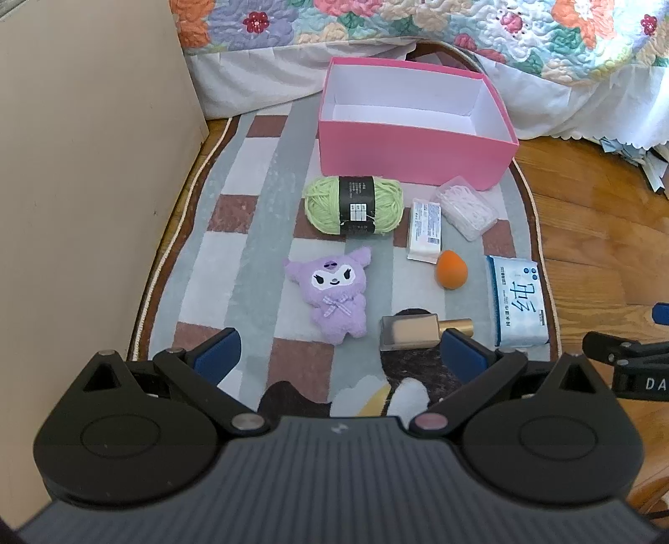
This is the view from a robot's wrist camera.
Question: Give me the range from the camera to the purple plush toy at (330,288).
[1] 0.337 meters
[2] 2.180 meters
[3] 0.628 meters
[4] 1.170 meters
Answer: 1

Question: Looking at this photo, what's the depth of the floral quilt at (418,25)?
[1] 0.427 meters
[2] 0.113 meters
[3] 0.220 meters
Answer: 1

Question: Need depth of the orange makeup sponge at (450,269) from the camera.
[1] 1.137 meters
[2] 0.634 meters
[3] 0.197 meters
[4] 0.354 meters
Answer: 4

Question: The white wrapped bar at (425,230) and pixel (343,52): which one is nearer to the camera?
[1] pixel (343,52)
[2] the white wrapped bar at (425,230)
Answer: 2

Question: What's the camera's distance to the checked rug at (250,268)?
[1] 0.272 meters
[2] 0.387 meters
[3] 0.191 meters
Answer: 2

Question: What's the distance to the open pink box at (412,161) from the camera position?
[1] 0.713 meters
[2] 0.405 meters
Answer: 2

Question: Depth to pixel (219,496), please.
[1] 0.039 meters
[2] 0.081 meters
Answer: 1

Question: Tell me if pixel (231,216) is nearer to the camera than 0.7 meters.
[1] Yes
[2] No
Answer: 1

